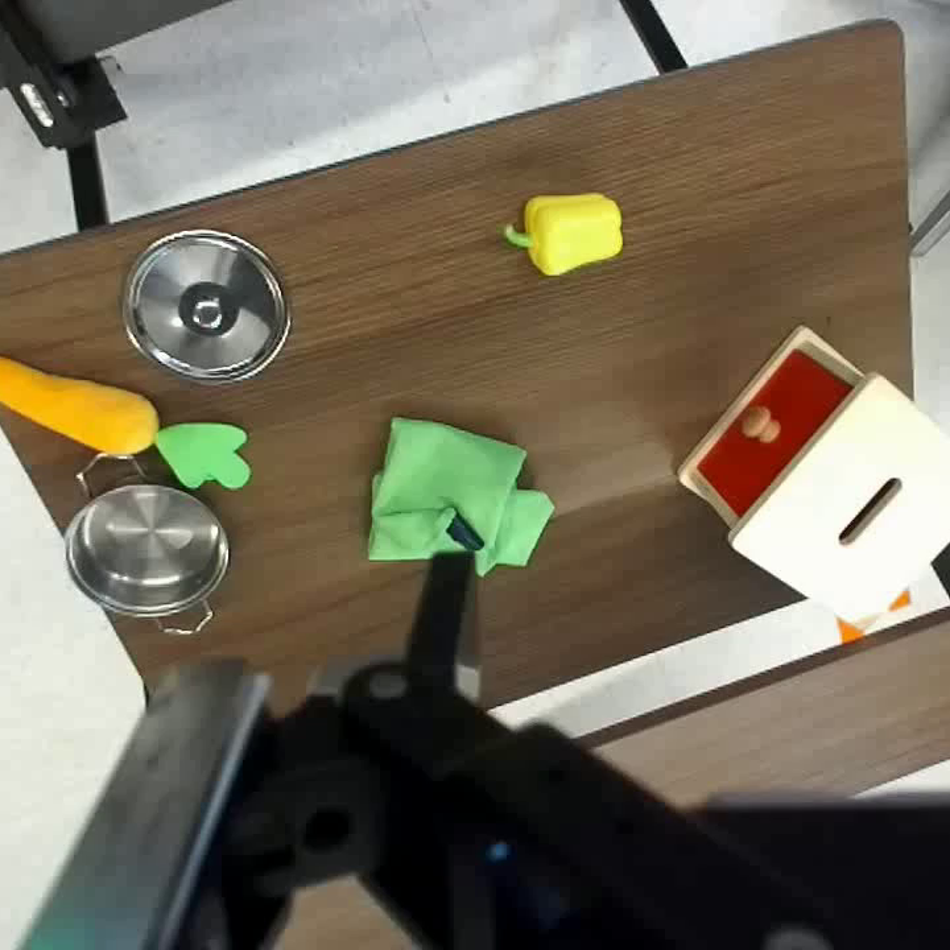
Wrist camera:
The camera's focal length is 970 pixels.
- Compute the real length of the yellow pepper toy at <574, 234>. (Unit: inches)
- 2.9 in
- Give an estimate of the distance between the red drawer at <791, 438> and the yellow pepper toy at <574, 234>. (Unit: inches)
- 8.0 in
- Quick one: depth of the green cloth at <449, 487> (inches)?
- 25.3 in
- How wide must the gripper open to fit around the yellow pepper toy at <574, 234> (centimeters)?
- 4.7 cm
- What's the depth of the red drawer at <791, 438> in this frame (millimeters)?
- 663 mm
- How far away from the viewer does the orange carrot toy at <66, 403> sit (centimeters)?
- 57.3 cm
